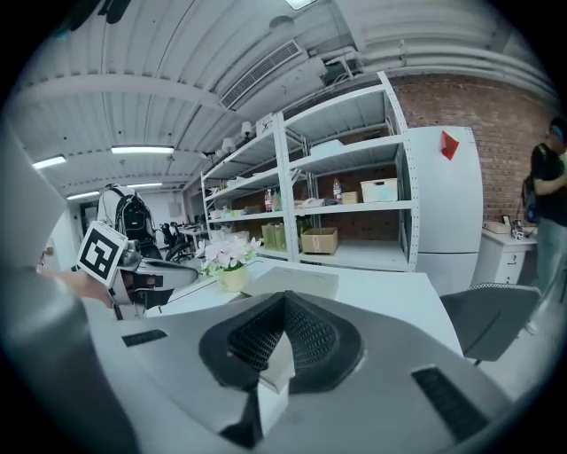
Range to point (211, 226)? Tell me briefly. The depth at point (211, 226) is 272.0 cm.
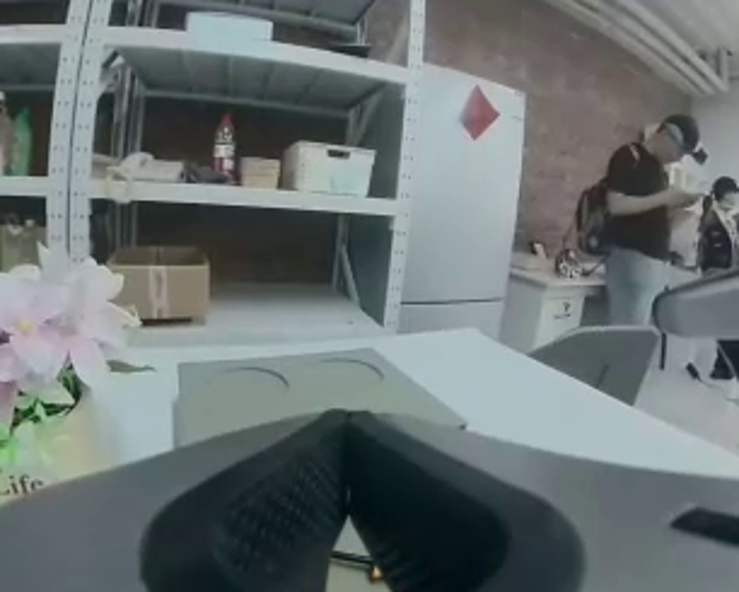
Range to point (551, 39)? Tell me briefly. The depth at point (551, 39) is 197.4 cm.
